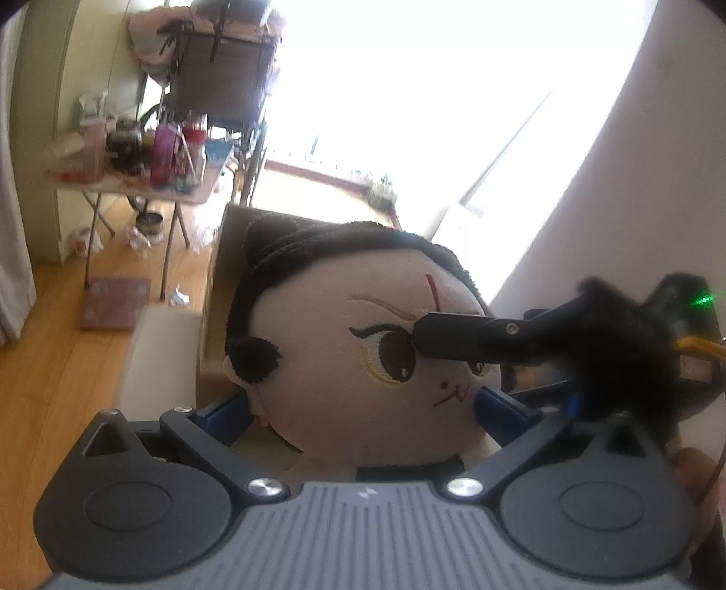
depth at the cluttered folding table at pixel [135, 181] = 699 mm.
